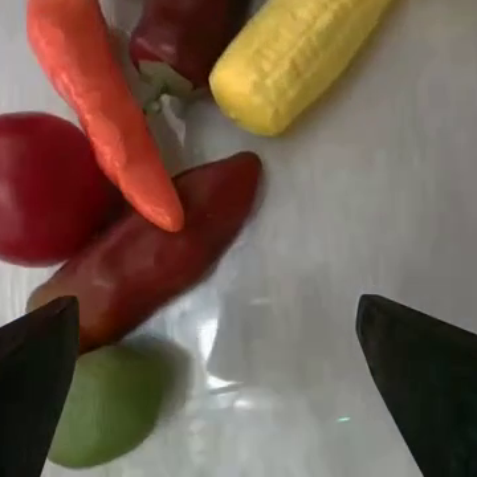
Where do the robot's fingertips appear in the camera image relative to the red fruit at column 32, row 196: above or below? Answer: Below.
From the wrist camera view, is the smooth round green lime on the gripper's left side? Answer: Yes.
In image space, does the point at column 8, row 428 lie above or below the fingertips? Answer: Below.
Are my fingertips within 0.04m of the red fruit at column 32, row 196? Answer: No.
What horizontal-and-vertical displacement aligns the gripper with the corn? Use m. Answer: Right by 0.029m / up by 0.066m.
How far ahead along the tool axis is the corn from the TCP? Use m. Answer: Approx. 0.074m.
